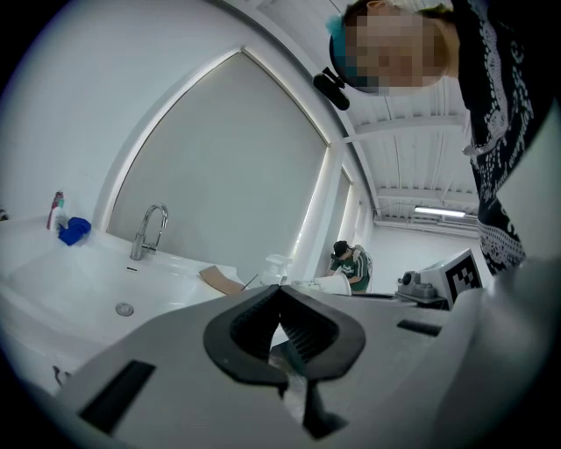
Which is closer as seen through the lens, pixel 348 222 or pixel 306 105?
pixel 306 105

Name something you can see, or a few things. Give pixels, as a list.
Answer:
- chrome tap [146,231]

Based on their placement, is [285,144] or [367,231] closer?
[285,144]

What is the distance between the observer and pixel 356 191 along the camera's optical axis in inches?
93.04

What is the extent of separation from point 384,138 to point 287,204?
1920 millimetres

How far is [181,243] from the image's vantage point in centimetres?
70.4

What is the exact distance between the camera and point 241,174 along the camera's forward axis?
3.059ft

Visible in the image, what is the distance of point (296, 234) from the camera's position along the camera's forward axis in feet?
4.758

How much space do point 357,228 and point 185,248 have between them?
325.7cm

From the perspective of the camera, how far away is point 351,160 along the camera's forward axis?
1.950m

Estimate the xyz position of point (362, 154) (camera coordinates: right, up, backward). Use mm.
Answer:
(1352, 1089, -1807)

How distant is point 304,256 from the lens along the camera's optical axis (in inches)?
54.94

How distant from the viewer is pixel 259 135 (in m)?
0.981

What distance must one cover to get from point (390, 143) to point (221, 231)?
2626 millimetres

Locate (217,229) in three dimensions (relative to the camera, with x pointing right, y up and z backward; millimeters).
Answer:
(-427, -55, -862)

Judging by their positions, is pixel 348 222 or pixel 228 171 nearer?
pixel 228 171

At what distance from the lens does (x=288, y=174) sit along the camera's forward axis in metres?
1.262

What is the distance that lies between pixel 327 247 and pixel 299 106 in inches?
77.88
